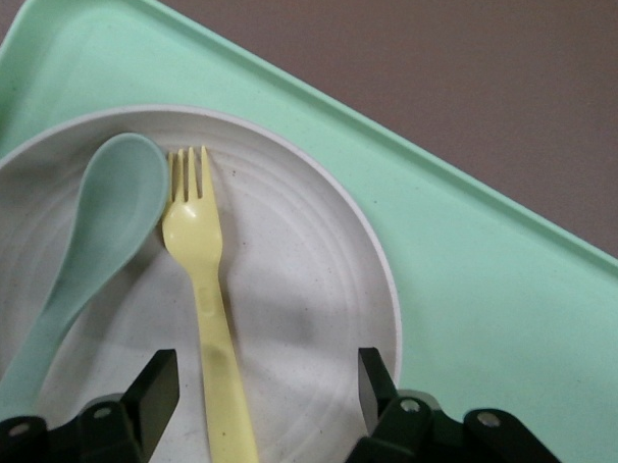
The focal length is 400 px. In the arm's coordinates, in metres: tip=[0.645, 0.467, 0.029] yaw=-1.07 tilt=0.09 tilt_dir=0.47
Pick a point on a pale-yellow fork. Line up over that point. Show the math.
Pale-yellow fork: pixel (206, 280)
Where the gripper would land: (270, 344)
Error right in the image ≈ -0.027 m
Error up in the image ≈ 0.033 m
Image right, in the arm's axes = (cos(yaw), sin(yaw)) = (cos(-1.07), sin(-1.07)) = (0.480, -0.877)
Image up, in the arm's axes = (-sin(yaw), cos(yaw)) = (0.877, 0.480)
Move = error right * image right + error up * image up = -0.027 * (0.480, -0.877) + 0.033 * (0.877, 0.480) = (0.016, 0.040) m
Goal = tip + move = (0.645, 0.467) + (0.016, 0.040) = (0.661, 0.507) m
Distance to move = sqrt(0.016^2 + 0.040^2) = 0.043 m
Lined up before moving (within 0.02 m)? 0.043 >= 0.02, so no
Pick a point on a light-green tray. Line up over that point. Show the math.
Light-green tray: pixel (474, 280)
Where the gripper would land: (270, 344)
Error right in the image ≈ 0.100 m
Error up in the image ≈ 0.029 m
Image right, in the arm's axes = (cos(yaw), sin(yaw)) = (cos(-1.07), sin(-1.07)) = (0.480, -0.877)
Image up, in the arm's axes = (-sin(yaw), cos(yaw)) = (0.877, 0.480)
Move = error right * image right + error up * image up = 0.100 * (0.480, -0.877) + 0.029 * (0.877, 0.480) = (0.073, -0.074) m
Goal = tip + move = (0.645, 0.467) + (0.073, -0.074) = (0.718, 0.393) m
Distance to move = sqrt(0.073^2 + (-0.074)^2) = 0.104 m
Lined up before moving (within 0.02 m)? 0.104 >= 0.02, so no
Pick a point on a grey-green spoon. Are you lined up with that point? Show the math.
Grey-green spoon: pixel (97, 239)
Where the gripper would land: (270, 344)
Error right in the image ≈ -0.071 m
Error up in the image ≈ 0.053 m
Image right, in the arm's axes = (cos(yaw), sin(yaw)) = (cos(-1.07), sin(-1.07)) = (0.480, -0.877)
Image up, in the arm's axes = (-sin(yaw), cos(yaw)) = (0.877, 0.480)
Move = error right * image right + error up * image up = -0.071 * (0.480, -0.877) + 0.053 * (0.877, 0.480) = (0.012, 0.088) m
Goal = tip + move = (0.645, 0.467) + (0.012, 0.088) = (0.657, 0.555) m
Distance to move = sqrt(0.012^2 + 0.088^2) = 0.089 m
Lined up (within 0.02 m)? 0.089 >= 0.02, so no
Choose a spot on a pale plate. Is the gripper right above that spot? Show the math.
Pale plate: pixel (302, 280)
Where the gripper would land: (270, 344)
Error right in the image ≈ 0.015 m
Error up in the image ≈ 0.030 m
Image right, in the arm's axes = (cos(yaw), sin(yaw)) = (cos(-1.07), sin(-1.07)) = (0.480, -0.877)
Image up, in the arm's axes = (-sin(yaw), cos(yaw)) = (0.877, 0.480)
Move = error right * image right + error up * image up = 0.015 * (0.480, -0.877) + 0.030 * (0.877, 0.480) = (0.034, 0.001) m
Goal = tip + move = (0.645, 0.467) + (0.034, 0.001) = (0.679, 0.468) m
Distance to move = sqrt(0.034^2 + 0.001^2) = 0.034 m
Lined up (within 0.02 m)? 0.034 >= 0.02, so no
